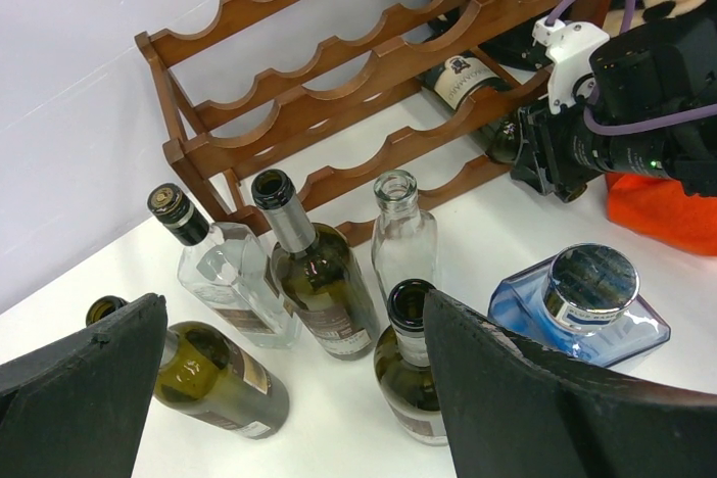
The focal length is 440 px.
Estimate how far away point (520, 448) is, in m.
0.084
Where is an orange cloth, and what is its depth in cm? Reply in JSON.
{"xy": [651, 208], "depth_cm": 46.4}
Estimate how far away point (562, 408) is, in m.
0.071
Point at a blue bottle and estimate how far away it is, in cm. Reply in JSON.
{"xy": [570, 303], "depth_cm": 18.7}
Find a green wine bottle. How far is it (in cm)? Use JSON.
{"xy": [315, 265], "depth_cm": 35.8}
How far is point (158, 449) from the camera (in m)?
0.525
